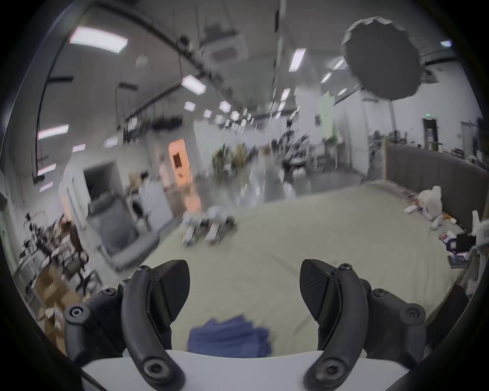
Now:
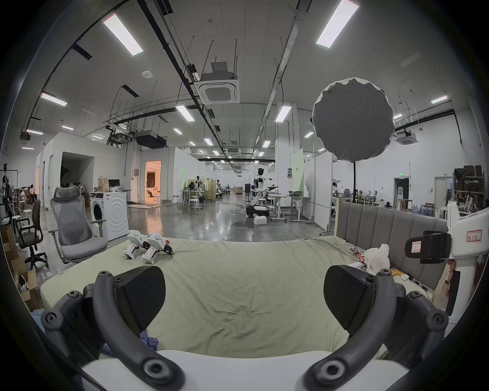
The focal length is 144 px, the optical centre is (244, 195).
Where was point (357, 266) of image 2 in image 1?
[412, 210]
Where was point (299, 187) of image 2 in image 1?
[332, 134]
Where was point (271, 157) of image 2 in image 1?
[293, 107]
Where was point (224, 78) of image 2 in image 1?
[225, 36]
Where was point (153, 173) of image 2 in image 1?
[177, 154]
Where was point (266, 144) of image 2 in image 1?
[285, 94]
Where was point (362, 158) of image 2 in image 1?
[397, 99]
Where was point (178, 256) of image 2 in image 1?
[242, 226]
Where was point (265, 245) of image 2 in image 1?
[322, 197]
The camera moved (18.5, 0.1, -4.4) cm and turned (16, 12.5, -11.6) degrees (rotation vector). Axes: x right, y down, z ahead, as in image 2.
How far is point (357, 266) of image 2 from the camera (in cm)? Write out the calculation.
Same point in image 1: (412, 210)
Lens distortion: too large to triangulate
Depth ~ 64.2 cm
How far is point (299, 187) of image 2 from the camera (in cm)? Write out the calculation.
Same point in image 1: (332, 134)
Lens distortion: too large to triangulate
Depth ~ 405.2 cm
